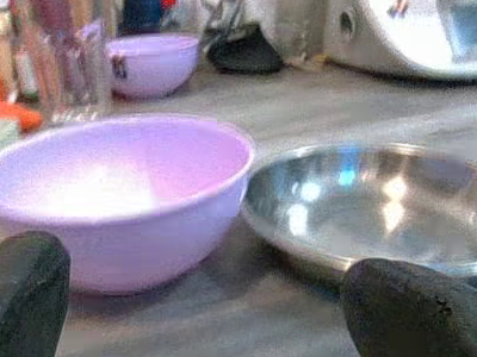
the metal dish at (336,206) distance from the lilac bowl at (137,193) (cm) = 12.5
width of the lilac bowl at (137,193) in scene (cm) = 11.4
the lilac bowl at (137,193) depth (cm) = 30.8
